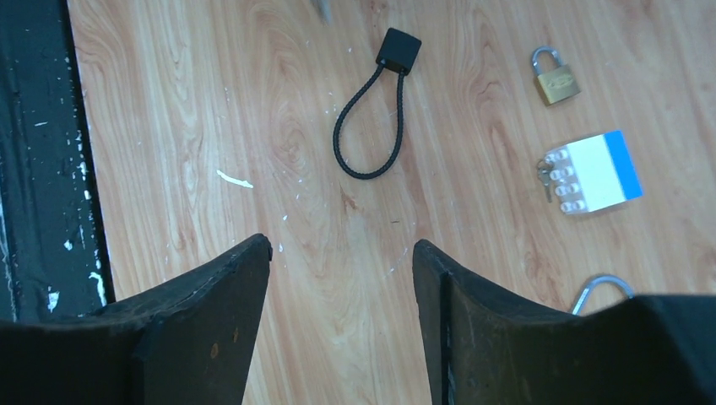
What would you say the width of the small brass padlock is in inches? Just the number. 1.5
